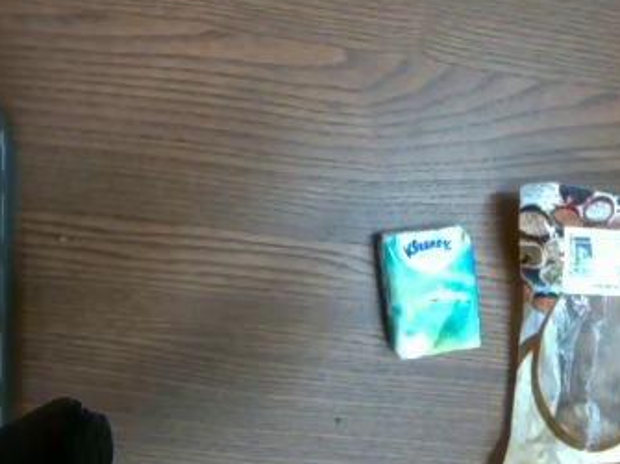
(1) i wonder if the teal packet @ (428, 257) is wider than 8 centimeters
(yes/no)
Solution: No
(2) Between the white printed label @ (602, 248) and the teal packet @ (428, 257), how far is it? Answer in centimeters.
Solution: 11.7
